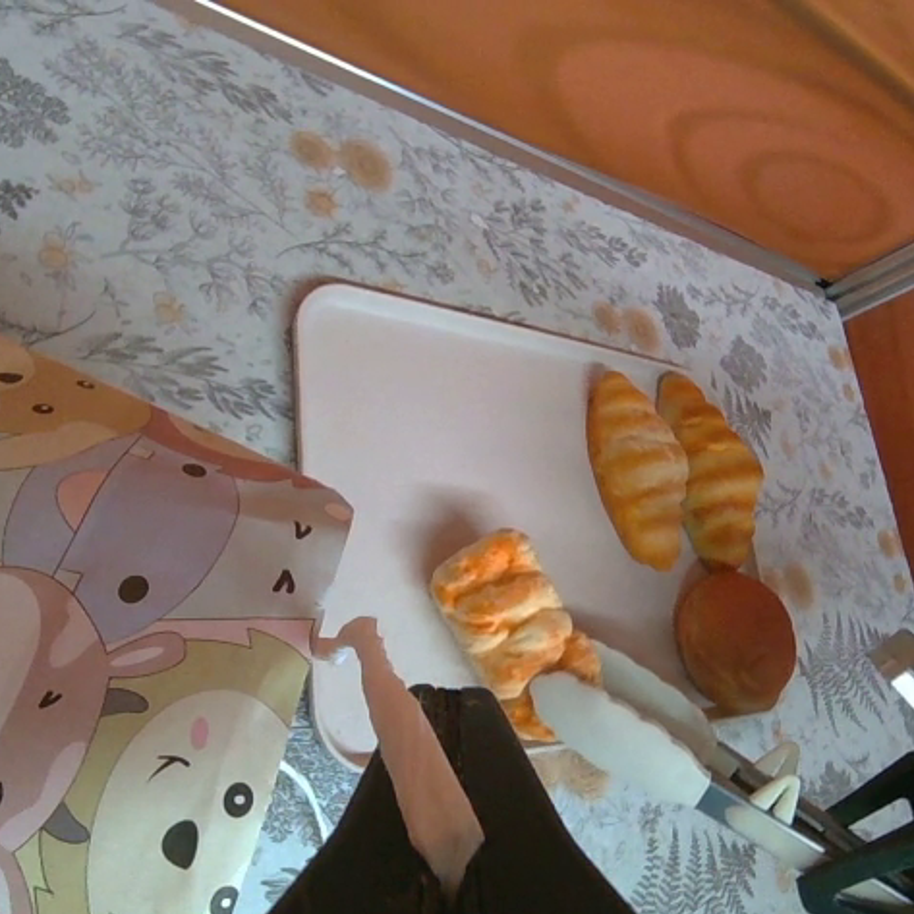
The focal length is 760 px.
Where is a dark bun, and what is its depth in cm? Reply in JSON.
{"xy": [735, 638], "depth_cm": 49.1}
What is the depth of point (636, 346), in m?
0.606
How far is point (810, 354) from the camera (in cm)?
77.0
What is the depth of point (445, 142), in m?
0.554
